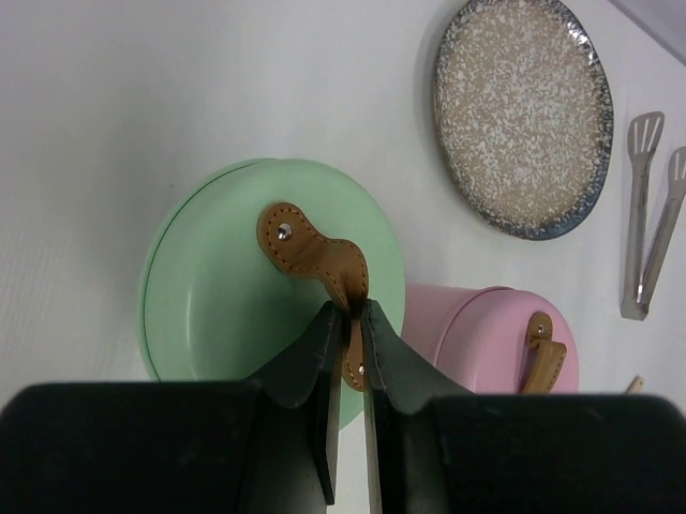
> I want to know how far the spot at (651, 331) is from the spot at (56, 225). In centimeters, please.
About 71 cm.
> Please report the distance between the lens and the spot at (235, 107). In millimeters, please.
About 325 mm.
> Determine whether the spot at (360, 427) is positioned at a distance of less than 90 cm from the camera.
Yes.
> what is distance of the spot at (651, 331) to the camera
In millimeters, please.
About 586 mm.
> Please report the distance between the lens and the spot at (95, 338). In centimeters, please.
About 28 cm.
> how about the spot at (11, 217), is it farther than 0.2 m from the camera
Yes.
